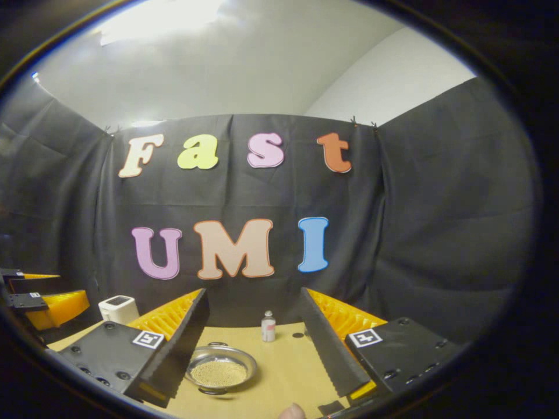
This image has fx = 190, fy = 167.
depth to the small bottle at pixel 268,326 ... 662 mm
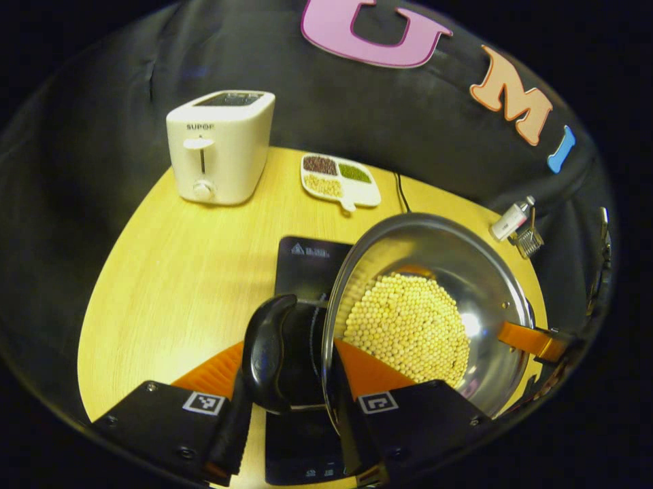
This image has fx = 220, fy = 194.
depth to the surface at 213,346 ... 177 mm
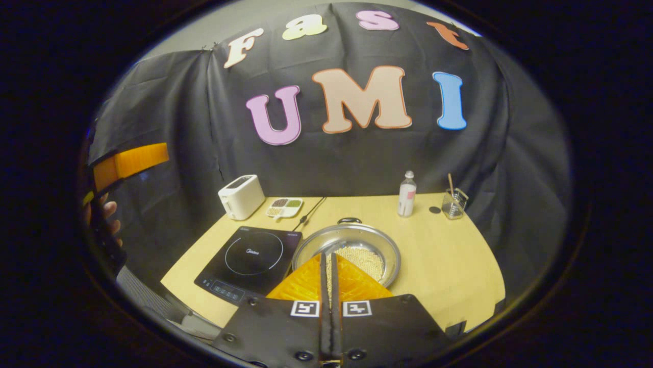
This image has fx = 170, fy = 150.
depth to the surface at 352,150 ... 693 mm
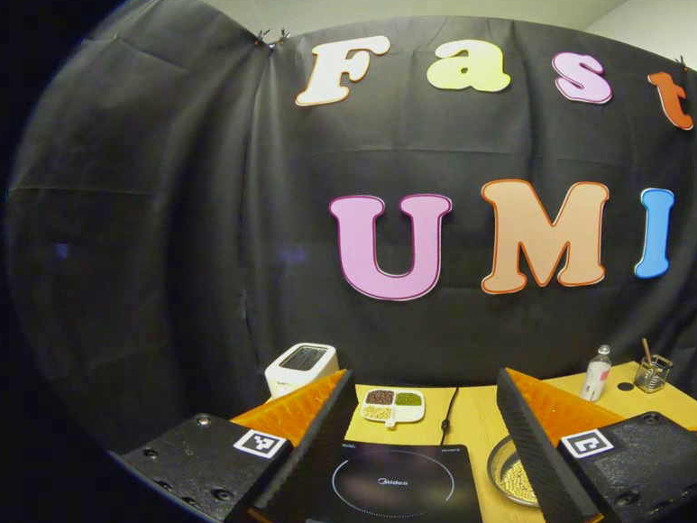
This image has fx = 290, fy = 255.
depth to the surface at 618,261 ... 489 mm
